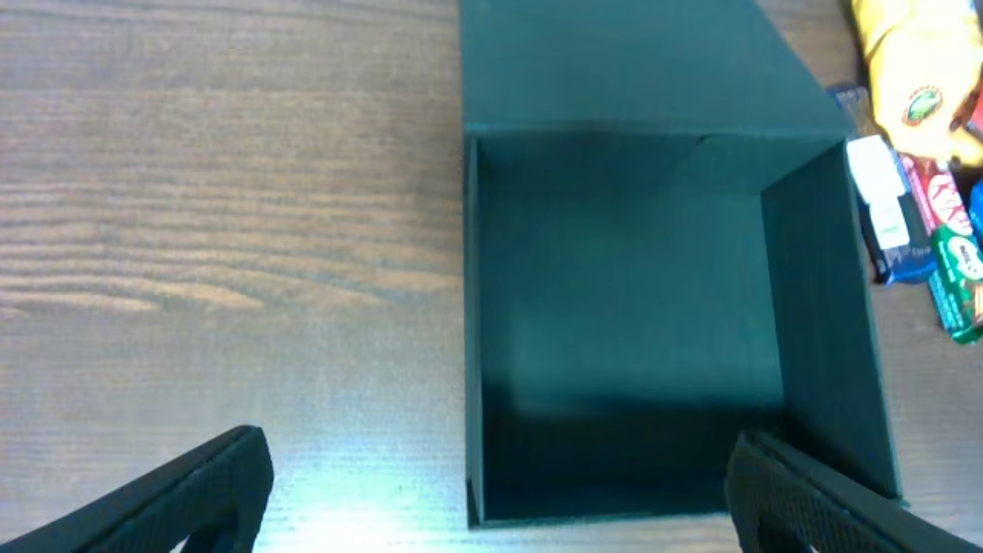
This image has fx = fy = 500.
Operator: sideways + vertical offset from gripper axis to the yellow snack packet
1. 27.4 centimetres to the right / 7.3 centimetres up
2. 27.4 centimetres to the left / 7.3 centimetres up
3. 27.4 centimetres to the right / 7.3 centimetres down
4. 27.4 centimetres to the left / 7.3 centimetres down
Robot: 1. 27.4 centimetres to the right / 7.3 centimetres up
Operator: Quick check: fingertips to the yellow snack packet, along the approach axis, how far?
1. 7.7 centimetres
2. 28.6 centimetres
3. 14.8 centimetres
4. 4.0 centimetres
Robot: 2. 28.6 centimetres
